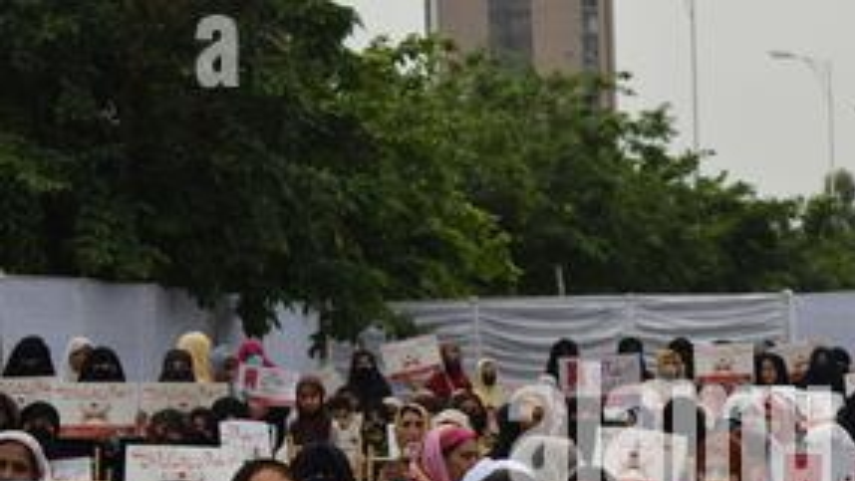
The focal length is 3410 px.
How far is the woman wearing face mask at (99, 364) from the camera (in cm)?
2101.6
